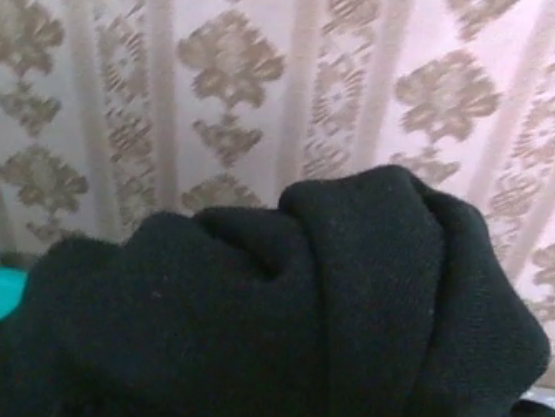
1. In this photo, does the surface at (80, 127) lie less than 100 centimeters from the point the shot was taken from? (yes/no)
Yes
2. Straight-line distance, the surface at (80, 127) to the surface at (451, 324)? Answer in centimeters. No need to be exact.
44 centimeters
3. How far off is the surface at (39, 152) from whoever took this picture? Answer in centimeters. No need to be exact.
50 centimeters
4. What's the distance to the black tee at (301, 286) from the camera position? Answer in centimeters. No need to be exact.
8 centimeters
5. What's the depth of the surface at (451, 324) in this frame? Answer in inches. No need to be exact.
3 inches
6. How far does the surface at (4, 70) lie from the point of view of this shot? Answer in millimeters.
453 millimeters
